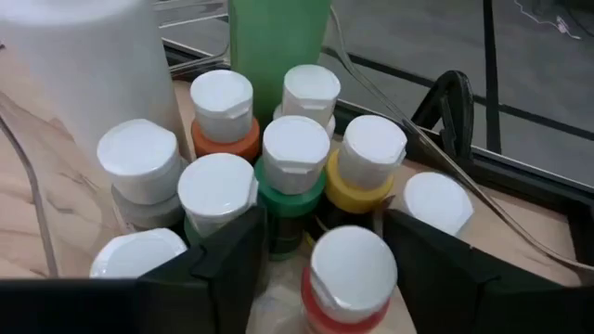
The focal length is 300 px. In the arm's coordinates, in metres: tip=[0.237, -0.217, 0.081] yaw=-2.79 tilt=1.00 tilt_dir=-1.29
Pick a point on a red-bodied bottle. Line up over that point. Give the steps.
Red-bodied bottle: pixel (348, 279)
Going straight down, the gripper lands at: (298, 288)
Error right in the image ≈ 0.003 m
Error up in the image ≈ -0.024 m, after correcting for the viewing angle (in raw pixels, the point is above the landing spot)
Image right, in the arm's axes = (cos(yaw), sin(yaw)) = (cos(-2.79), sin(-2.79)) = (-0.939, -0.344)
Image up, in the arm's axes = (-sin(yaw), cos(yaw)) = (0.344, -0.939)
Move = error right * image right + error up * image up = 0.003 * (-0.939, -0.344) + (-0.024) * (0.344, -0.939) = (-0.011, 0.022) m
Goal = tip + move = (0.237, -0.217) + (-0.011, 0.022) = (0.226, -0.195) m
Length of the move = sqrt((-0.011)^2 + 0.022^2) = 0.025 m
Lined up to begin with (within 0.02 m)? 0.025 >= 0.02, so no
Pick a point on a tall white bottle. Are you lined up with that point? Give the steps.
Tall white bottle: pixel (84, 56)
Going straight down, the gripper lands at: (298, 288)
Error right in the image ≈ -0.083 m
Error up in the image ≈ 0.036 m
Image right, in the arm's axes = (cos(yaw), sin(yaw)) = (cos(-2.79), sin(-2.79)) = (-0.939, -0.344)
Image up, in the arm's axes = (-sin(yaw), cos(yaw)) = (0.344, -0.939)
Move = error right * image right + error up * image up = -0.083 * (-0.939, -0.344) + 0.036 * (0.344, -0.939) = (0.090, -0.005) m
Goal = tip + move = (0.237, -0.217) + (0.090, -0.005) = (0.327, -0.222) m
Length of the move = sqrt(0.090^2 + (-0.005)^2) = 0.090 m
Lined up (within 0.02 m)? 0.090 >= 0.02, so no
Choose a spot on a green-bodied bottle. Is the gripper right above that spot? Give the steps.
Green-bodied bottle: pixel (290, 189)
Going straight down, the gripper lands at: (298, 288)
Error right in the image ≈ -0.012 m
Error up in the image ≈ 0.018 m
Image right, in the arm's axes = (cos(yaw), sin(yaw)) = (cos(-2.79), sin(-2.79)) = (-0.939, -0.344)
Image up, in the arm's axes = (-sin(yaw), cos(yaw)) = (0.344, -0.939)
Move = error right * image right + error up * image up = -0.012 * (-0.939, -0.344) + 0.018 * (0.344, -0.939) = (0.017, -0.013) m
Goal = tip + move = (0.237, -0.217) + (0.017, -0.013) = (0.254, -0.230) m
Length of the move = sqrt(0.017^2 + (-0.013)^2) = 0.021 m
Lined up (within 0.02 m)? 0.021 >= 0.02, so no
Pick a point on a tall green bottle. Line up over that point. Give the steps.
Tall green bottle: pixel (277, 38)
Going straight down, the gripper lands at: (298, 288)
Error right in the image ≈ -0.023 m
Error up in the image ≈ 0.078 m
Image right, in the arm's axes = (cos(yaw), sin(yaw)) = (cos(-2.79), sin(-2.79)) = (-0.939, -0.344)
Image up, in the arm's axes = (-sin(yaw), cos(yaw)) = (0.344, -0.939)
Move = error right * image right + error up * image up = -0.023 * (-0.939, -0.344) + 0.078 * (0.344, -0.939) = (0.048, -0.065) m
Goal = tip + move = (0.237, -0.217) + (0.048, -0.065) = (0.285, -0.282) m
Length of the move = sqrt(0.048^2 + (-0.065)^2) = 0.081 m
Lined up to begin with (within 0.02 m)? 0.081 >= 0.02, so no
